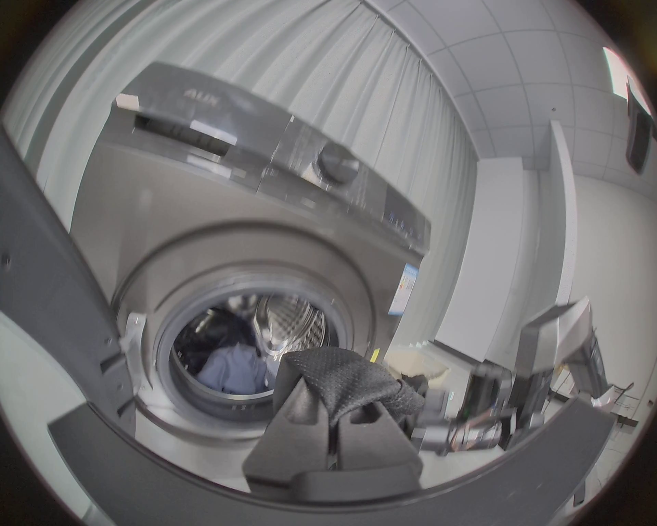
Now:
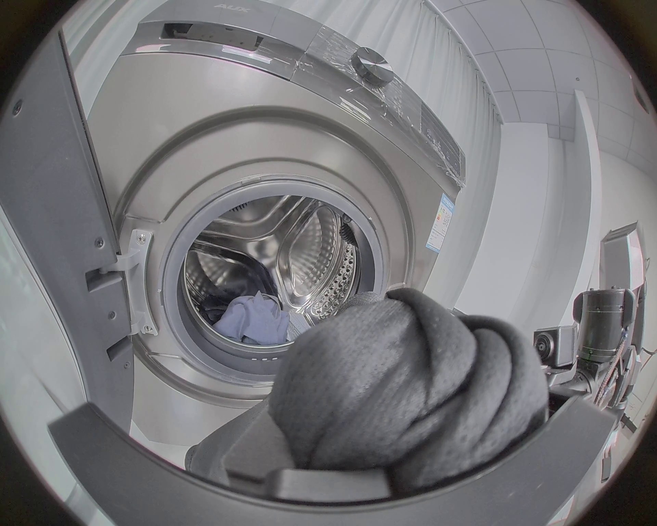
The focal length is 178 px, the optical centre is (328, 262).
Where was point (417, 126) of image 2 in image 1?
[380, 214]
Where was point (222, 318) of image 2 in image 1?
[204, 369]
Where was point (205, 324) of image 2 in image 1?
[190, 377]
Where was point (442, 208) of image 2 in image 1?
[405, 277]
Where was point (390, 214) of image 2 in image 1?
[352, 294]
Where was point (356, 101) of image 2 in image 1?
[319, 205]
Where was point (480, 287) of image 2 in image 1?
[459, 319]
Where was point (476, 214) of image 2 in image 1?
[453, 250]
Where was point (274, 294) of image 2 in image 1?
[252, 343]
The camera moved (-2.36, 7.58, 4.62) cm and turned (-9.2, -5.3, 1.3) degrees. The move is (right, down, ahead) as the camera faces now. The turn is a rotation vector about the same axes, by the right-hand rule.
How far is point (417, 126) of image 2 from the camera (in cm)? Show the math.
In image 1: (380, 214)
Lens distortion: too large to triangulate
Depth ~ 20.3 cm
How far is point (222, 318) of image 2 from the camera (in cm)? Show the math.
In image 1: (204, 369)
Lens distortion: too large to triangulate
Depth ~ 33.4 cm
